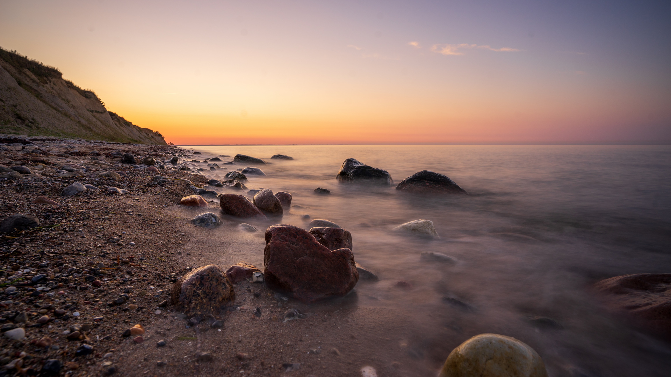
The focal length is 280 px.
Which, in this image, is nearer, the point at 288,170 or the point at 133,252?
the point at 133,252

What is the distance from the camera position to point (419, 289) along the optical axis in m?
2.96

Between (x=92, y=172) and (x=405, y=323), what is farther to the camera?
(x=92, y=172)

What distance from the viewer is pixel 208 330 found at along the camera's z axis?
6.17 ft

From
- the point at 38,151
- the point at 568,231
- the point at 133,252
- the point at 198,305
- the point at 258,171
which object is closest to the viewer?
the point at 198,305

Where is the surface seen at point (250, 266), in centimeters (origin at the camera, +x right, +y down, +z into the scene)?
(-84, 77, 275)

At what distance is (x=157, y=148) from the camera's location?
87.1ft

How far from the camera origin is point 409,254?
3.97m

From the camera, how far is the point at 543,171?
15102mm

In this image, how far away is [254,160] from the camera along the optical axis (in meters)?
19.1

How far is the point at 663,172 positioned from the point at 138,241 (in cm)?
2170

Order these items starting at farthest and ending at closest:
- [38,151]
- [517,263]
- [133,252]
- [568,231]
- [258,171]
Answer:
1. [258,171]
2. [38,151]
3. [568,231]
4. [517,263]
5. [133,252]

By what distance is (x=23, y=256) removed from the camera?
7.04ft

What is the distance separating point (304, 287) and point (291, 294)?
0.41 feet

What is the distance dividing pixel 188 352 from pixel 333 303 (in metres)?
1.20

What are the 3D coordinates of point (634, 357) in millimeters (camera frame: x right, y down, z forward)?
(2347, 1327, 2176)

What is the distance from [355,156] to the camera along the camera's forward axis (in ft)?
99.5

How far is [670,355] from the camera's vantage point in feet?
7.14

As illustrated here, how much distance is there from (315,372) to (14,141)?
1492 cm

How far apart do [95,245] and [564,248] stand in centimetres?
635

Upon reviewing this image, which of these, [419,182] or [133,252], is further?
[419,182]

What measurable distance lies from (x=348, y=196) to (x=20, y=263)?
7.35 metres

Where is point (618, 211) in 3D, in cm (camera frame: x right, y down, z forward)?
(731, 59, 716)
